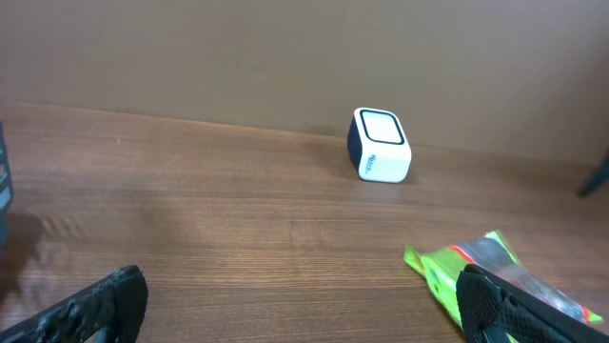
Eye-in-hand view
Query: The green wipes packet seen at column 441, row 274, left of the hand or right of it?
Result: The answer is right.
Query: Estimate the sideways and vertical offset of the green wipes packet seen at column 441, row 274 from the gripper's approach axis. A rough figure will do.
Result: The gripper should go 15cm right and 18cm down.
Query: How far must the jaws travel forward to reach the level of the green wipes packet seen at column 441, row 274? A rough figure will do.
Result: Around 18cm forward.
